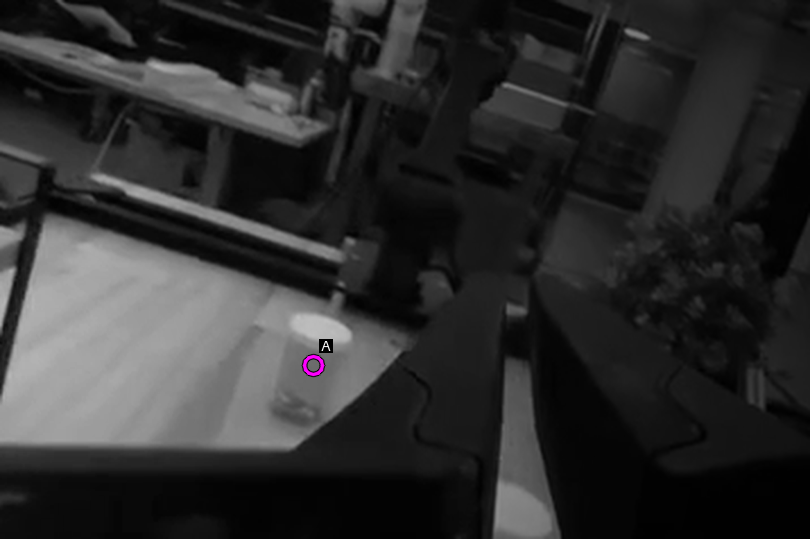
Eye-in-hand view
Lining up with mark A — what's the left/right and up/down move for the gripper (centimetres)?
left: 11.2 cm, then down: 23.6 cm

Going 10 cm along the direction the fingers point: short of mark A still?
yes

